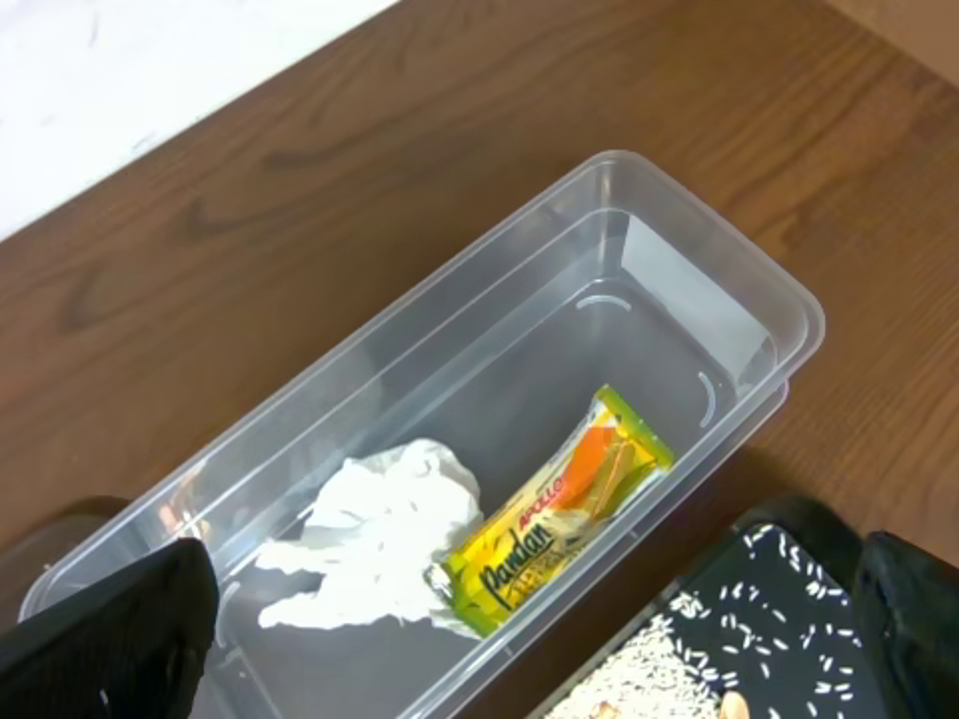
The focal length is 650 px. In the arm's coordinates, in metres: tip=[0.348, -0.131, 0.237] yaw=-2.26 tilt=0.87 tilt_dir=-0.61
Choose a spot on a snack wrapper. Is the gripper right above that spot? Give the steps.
Snack wrapper: at (614, 458)
Spot straight below the gripper: (568, 641)
Offset right in the picture ≈ 0.026 m
Offset up in the picture ≈ 0.088 m
Picture right, in the arm's axes = (cos(yaw), sin(yaw)) = (cos(-2.26), sin(-2.26)) = (-0.636, -0.772)
Picture up, in the arm's axes = (-sin(yaw), cos(yaw)) = (0.772, -0.636)
Move = offset right · picture right + offset up · picture up = 0.026 · (-0.636, -0.772) + 0.088 · (0.772, -0.636) = (0.051, -0.076) m
New position = tip + move = (0.348, -0.131) + (0.051, -0.076) = (0.399, -0.207) m
Distance to move = √(0.051² + (-0.076)²) = 0.092 m
Lined up (within 0.02 m)? 0.092 ≥ 0.02, so no
